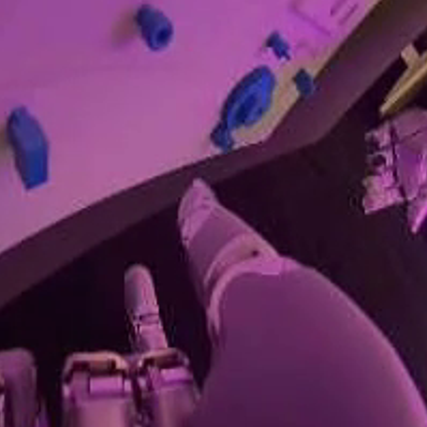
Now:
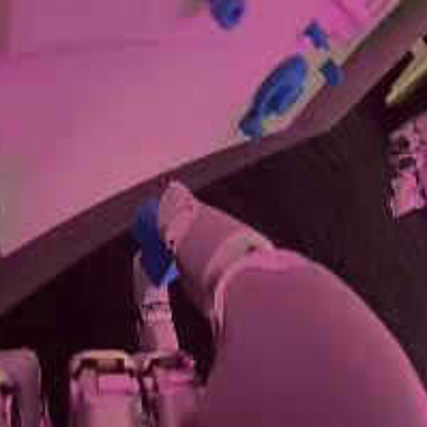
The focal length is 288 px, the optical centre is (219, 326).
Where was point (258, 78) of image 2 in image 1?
[224, 91]
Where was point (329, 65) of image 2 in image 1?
[301, 75]
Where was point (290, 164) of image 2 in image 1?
[283, 175]
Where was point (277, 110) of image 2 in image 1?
[245, 122]
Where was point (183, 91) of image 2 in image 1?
[142, 109]
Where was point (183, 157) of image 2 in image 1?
[155, 170]
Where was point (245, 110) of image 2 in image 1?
[214, 123]
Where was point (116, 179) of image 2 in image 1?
[86, 193]
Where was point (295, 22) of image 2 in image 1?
[252, 35]
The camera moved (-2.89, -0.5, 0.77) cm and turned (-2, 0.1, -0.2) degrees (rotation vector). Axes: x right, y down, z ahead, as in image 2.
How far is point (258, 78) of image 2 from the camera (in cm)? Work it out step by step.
Same point in image 1: (224, 91)
Lens distortion: too large to triangulate
Depth ≈ 20.4 cm
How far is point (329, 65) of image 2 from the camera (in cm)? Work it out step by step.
Same point in image 1: (301, 75)
Lens distortion: too large to triangulate
Depth ≈ 25.8 cm
